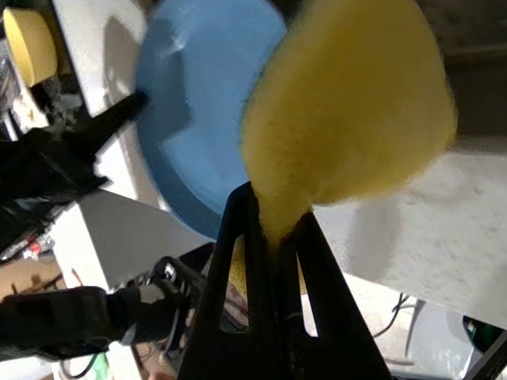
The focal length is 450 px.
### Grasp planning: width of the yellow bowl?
7.3 cm

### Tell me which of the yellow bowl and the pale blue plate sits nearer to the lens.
The pale blue plate

